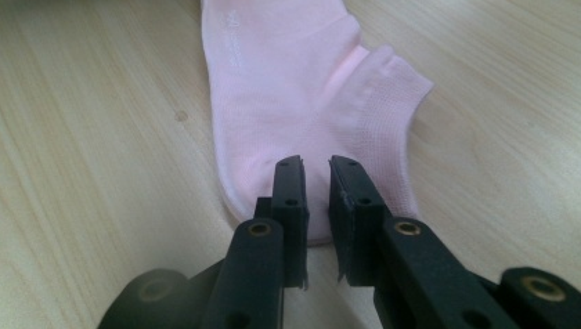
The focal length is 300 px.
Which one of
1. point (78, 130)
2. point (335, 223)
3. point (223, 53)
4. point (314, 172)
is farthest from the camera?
point (223, 53)

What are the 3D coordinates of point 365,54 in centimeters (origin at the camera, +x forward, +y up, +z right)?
(15.8, 5.8, 4.0)

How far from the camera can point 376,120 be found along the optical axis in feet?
0.398

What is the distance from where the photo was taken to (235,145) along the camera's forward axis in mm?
114

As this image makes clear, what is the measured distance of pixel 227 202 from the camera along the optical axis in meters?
0.107

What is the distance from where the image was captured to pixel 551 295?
54 mm

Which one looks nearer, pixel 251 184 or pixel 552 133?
pixel 251 184

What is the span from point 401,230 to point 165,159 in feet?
0.315

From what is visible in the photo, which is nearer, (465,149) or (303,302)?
(303,302)

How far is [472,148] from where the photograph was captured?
0.434 ft

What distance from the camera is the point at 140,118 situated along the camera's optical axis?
135mm

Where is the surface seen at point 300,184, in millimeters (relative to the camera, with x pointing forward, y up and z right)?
(84, -6, 3)

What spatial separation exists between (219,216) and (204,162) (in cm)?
2.5

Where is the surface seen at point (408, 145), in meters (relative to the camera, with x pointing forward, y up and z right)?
(0.123, 0.008, 0.048)

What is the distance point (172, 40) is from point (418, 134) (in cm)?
13.7

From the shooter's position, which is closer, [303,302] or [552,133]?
[303,302]

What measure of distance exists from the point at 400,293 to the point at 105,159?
0.119 meters

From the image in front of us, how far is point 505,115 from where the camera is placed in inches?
5.66

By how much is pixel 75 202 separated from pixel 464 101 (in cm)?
17.7

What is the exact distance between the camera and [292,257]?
7.6cm

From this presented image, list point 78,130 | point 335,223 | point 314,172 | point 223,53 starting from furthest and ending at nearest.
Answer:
point 223,53
point 78,130
point 314,172
point 335,223

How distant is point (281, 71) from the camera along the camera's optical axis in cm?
14.7

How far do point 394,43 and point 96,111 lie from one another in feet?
0.518
